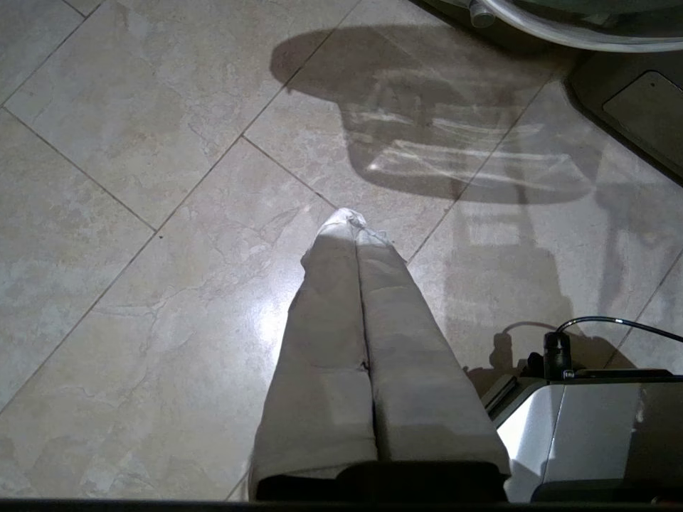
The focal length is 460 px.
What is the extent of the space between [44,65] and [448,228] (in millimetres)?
721

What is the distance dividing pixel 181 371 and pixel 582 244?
0.661 metres

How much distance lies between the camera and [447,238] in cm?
75.2

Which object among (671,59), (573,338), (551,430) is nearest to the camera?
(551,430)

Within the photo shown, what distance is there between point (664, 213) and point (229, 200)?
27.93 inches

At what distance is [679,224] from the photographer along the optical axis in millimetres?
789

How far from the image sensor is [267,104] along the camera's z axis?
76.7cm

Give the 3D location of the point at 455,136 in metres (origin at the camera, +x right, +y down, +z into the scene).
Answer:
(0.187, -0.197, 0.784)

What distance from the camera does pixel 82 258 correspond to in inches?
27.32

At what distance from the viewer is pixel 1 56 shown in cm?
73.4

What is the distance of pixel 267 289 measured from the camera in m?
0.713

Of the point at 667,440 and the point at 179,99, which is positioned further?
the point at 179,99

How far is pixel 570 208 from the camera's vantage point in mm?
779

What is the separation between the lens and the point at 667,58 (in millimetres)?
626

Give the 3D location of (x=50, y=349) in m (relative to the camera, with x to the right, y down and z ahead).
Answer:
(-0.442, 0.142, 0.669)

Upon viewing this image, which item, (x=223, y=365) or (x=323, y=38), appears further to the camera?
(x=323, y=38)

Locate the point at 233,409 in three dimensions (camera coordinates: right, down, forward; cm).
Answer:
(-16.3, 23.0, 67.7)

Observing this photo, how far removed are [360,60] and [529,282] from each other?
46.1 centimetres

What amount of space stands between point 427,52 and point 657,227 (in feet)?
1.566

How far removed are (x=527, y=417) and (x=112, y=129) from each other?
2.360ft

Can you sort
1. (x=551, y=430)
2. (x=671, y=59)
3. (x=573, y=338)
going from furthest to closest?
(x=573, y=338) → (x=671, y=59) → (x=551, y=430)

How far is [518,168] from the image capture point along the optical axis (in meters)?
0.783

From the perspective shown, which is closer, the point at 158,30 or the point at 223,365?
the point at 223,365
